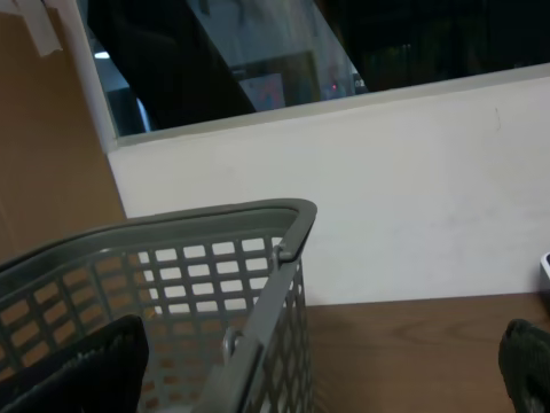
How far must the arm move sideways so the gripper is aligned with the grey basket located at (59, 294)? Roughly is fine. Write numbers in words.
Twenty-seven centimetres to the left

What's the distance to the grey basket from the camera position? Roughly is fine. Write numbers in words.
Thirty-eight centimetres

